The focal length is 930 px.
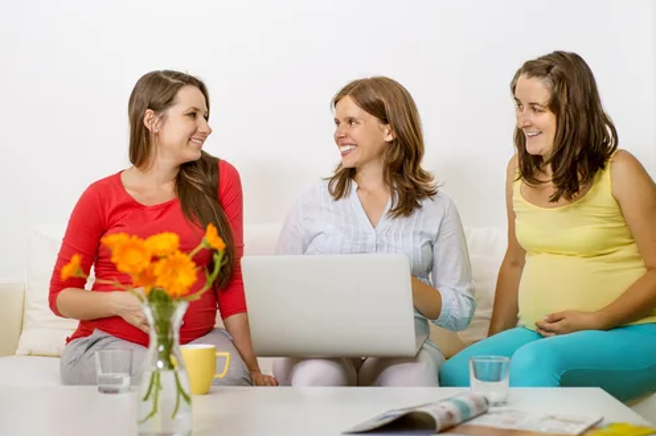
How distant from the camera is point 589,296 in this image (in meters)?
2.44

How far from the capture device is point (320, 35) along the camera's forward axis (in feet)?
10.9

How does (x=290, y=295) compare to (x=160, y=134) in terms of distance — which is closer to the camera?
(x=290, y=295)

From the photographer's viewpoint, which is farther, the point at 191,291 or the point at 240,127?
the point at 240,127

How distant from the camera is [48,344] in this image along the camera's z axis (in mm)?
2889

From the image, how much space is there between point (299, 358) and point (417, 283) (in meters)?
0.36

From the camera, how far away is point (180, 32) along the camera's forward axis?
11.1ft

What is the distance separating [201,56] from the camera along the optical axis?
3373 millimetres

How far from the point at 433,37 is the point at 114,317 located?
154 cm

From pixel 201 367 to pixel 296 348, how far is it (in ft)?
0.97

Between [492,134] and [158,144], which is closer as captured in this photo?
[158,144]

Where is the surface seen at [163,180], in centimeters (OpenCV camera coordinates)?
(-47, -11, 264)

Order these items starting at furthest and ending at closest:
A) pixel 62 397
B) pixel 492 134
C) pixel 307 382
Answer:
1. pixel 492 134
2. pixel 307 382
3. pixel 62 397

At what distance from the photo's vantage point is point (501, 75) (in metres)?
3.27

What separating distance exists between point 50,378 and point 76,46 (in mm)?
1399

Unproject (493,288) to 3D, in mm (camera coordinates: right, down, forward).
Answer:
(514, 219, 2894)

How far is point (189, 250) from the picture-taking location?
255 centimetres

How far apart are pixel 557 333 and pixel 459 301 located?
0.87ft

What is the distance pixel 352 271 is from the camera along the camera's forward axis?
197 centimetres

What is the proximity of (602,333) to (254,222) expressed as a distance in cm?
138

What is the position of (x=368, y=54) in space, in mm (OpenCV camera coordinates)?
(143, -581, 3310)

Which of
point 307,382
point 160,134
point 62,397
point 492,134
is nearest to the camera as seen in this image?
point 62,397

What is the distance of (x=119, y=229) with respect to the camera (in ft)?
8.39
